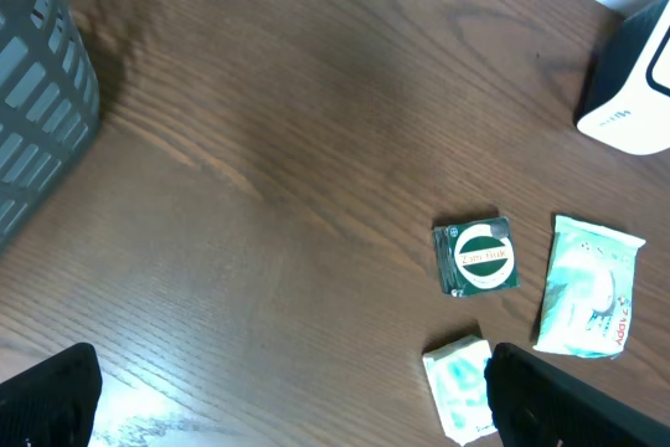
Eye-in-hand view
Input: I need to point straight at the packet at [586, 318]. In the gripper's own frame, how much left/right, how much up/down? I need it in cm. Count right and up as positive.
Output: 26.2, -15.7
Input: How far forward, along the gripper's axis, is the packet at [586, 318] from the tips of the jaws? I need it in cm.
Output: 21.0
